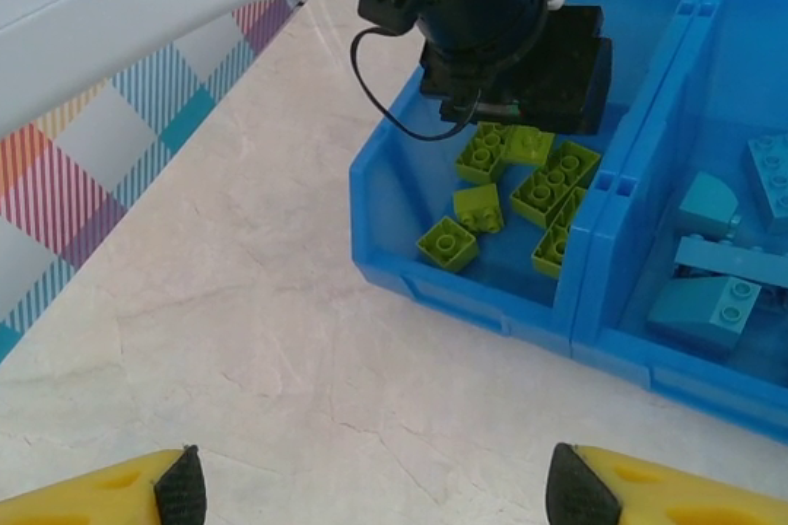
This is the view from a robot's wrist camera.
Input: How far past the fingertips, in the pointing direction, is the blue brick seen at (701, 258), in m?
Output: ~0.234 m
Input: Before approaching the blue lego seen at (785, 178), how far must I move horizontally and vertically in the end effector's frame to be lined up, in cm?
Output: right: 25.9 cm; down: 3.7 cm
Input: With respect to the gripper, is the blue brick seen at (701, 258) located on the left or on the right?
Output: right
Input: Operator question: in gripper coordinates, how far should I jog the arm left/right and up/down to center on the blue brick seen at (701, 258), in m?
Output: right: 0.194 m; down: 0.074 m
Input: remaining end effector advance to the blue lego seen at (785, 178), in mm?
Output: ~273 mm
